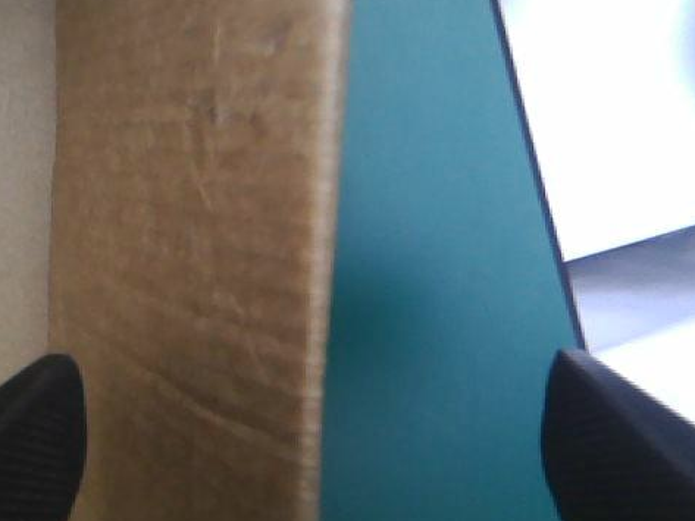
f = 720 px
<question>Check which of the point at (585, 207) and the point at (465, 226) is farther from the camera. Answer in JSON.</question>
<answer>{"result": "point at (585, 207)"}</answer>
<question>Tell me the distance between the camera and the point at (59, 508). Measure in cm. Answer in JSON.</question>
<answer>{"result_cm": 11.1}</answer>
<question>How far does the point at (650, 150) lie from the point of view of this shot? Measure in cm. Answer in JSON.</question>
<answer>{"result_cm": 39.5}</answer>
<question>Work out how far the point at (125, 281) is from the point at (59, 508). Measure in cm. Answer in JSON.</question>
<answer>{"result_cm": 4.2}</answer>
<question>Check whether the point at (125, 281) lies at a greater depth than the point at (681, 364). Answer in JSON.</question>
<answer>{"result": false}</answer>
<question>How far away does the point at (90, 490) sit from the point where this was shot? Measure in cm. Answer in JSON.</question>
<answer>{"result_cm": 15.5}</answer>
